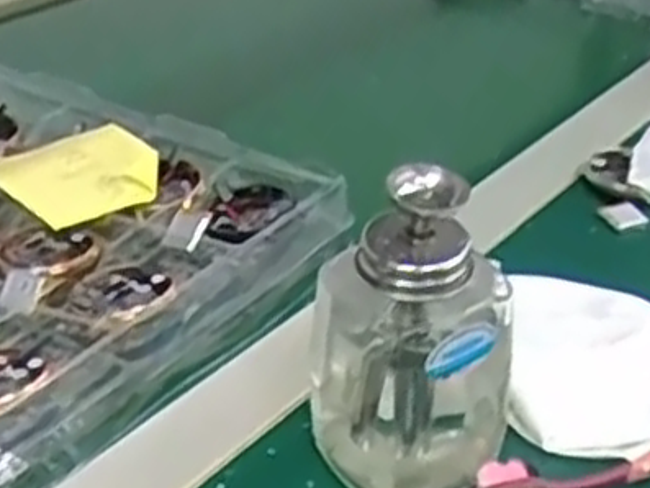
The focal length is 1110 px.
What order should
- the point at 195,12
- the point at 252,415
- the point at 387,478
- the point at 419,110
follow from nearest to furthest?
the point at 387,478 → the point at 252,415 → the point at 195,12 → the point at 419,110

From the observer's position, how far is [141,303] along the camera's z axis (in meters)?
0.480

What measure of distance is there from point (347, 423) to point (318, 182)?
162 mm

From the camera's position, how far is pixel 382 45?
1.175 metres

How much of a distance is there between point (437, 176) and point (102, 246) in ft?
0.700

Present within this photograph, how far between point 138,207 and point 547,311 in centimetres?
20.1

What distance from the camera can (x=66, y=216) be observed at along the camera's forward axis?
0.531 m

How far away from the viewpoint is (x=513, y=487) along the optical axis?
395 mm

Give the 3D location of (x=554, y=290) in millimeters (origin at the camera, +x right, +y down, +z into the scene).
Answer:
(104, 21, 495)

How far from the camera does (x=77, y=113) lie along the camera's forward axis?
0.611 m

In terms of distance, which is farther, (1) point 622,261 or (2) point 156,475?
(1) point 622,261

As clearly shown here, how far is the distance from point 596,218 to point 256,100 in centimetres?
51.1

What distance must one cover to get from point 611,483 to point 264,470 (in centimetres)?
13.0

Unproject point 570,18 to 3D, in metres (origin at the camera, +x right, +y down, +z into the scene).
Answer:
(0.196, -0.180, 0.874)

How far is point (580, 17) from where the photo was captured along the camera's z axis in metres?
0.866

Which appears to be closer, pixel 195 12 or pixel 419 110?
pixel 195 12

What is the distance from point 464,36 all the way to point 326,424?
836 mm

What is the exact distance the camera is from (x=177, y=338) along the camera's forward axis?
0.456 metres

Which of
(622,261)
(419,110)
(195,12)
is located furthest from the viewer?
(419,110)

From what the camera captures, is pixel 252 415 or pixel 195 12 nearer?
pixel 252 415

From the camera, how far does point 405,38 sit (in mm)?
1186

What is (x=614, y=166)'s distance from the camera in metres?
0.605

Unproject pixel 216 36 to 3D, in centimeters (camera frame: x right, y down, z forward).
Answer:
(-9.1, -17.6, 96.8)
